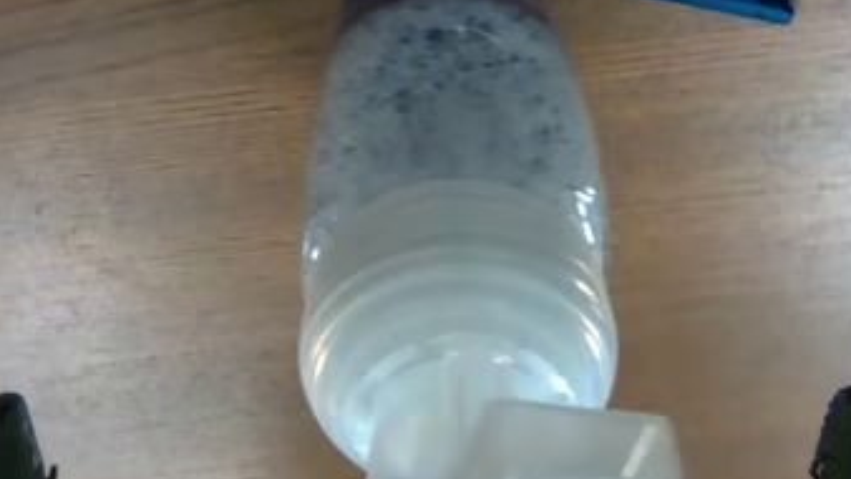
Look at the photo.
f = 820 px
For the fingers to point straight at the bottle near (451, 170), how much horizontal and vertical travel is needed?
=> The offset is 0.002 m to the right and 0.022 m up.
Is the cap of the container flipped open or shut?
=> The cap appears to be flipped open.
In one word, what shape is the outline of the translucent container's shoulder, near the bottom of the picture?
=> Round
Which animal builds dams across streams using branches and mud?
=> The beaver
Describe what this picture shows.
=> A translucent bottle with a whitish cap and dark specks on its body is on a brown wood-grain surface, with part of a blue object at the top edge.
Project the fingertip-to-bottle near (451, 170) vector onto the approach axis: how long is it?
=> 0.024 m in the pointing direction.
